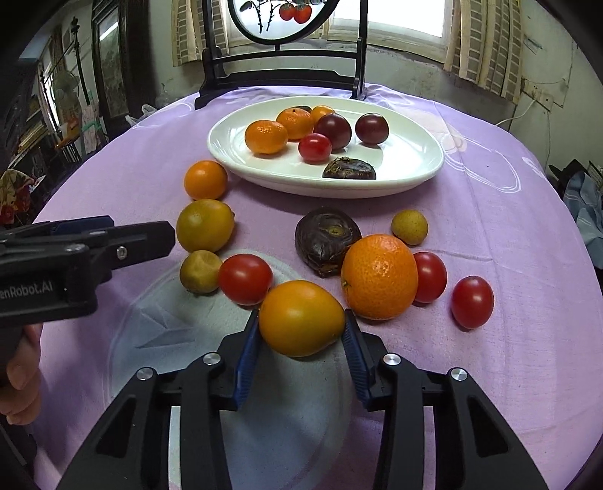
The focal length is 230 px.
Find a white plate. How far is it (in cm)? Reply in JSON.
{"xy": [411, 155], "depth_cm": 22.4}
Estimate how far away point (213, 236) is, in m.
0.139
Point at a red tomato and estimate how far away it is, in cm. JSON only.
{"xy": [244, 276], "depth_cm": 11.9}
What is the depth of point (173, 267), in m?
0.150
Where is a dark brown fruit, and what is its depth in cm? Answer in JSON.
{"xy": [325, 233], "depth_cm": 13.9}
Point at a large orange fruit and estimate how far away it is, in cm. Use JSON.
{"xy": [380, 278], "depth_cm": 10.0}
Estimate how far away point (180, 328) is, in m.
0.122
